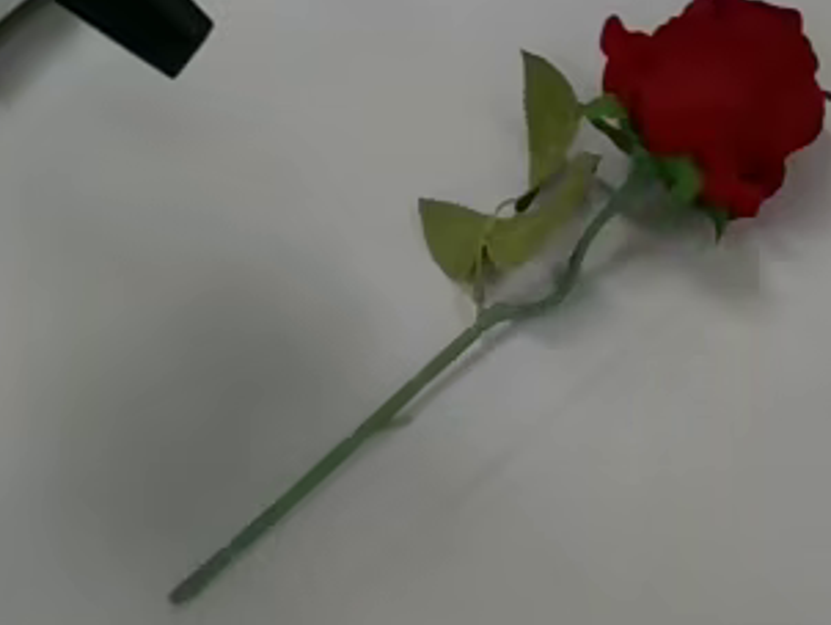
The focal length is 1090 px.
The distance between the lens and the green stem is 16.5 inches.
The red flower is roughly 2.5 inches across.
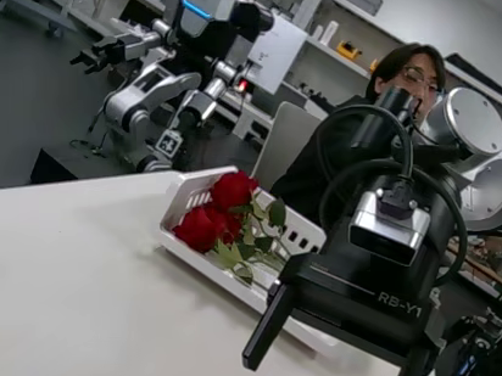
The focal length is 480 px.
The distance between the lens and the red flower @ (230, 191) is 32.6 inches.
